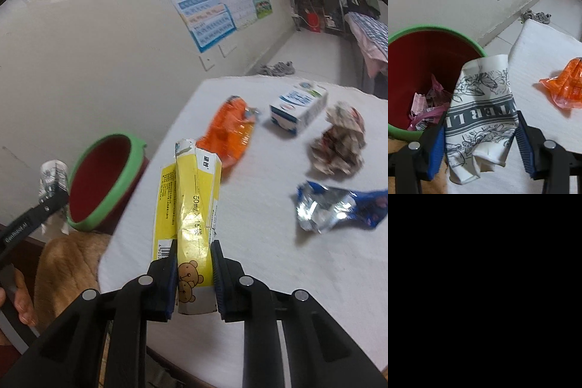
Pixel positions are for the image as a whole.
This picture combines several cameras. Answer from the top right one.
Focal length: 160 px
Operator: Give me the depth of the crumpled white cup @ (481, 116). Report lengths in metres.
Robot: 0.102
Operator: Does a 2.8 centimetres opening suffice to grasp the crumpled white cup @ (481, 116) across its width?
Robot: No.
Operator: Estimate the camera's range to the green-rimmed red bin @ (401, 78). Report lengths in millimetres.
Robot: 370
